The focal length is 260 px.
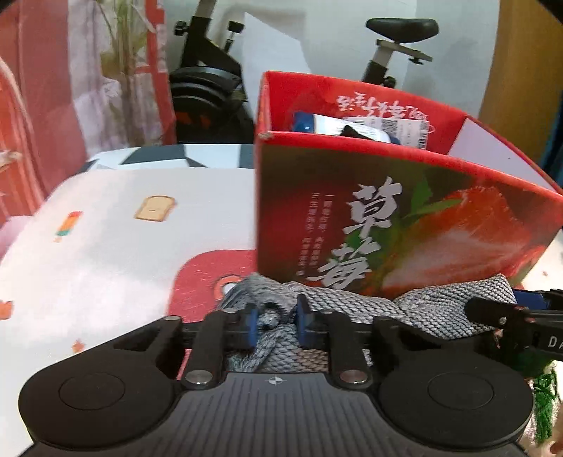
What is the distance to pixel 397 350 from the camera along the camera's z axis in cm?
6.5

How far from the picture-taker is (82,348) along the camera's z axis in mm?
144

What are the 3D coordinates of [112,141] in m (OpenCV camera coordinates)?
(-0.333, -0.192, 0.433)

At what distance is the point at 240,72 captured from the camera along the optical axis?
0.71 metres

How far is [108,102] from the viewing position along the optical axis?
1.256 ft

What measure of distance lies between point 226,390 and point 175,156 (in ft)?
1.25

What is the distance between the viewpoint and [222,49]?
65.9 centimetres

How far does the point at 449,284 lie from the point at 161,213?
283mm

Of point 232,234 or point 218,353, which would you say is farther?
point 232,234

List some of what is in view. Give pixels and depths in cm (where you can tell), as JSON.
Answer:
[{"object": "red mat", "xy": [208, 281], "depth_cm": 20.5}, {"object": "red strawberry-print box", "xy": [405, 225], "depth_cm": 13.9}, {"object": "grey knitted cloth", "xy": [355, 306]}]

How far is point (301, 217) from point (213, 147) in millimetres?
319

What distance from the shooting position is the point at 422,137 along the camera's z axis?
0.32m

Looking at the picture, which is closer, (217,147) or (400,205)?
(400,205)

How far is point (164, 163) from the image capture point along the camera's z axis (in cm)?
34.9

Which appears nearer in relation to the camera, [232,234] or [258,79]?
[232,234]

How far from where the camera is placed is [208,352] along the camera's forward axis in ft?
0.22

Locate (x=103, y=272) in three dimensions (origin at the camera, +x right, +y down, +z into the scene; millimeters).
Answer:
(-156, 33, 198)

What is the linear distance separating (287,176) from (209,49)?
79.2 centimetres
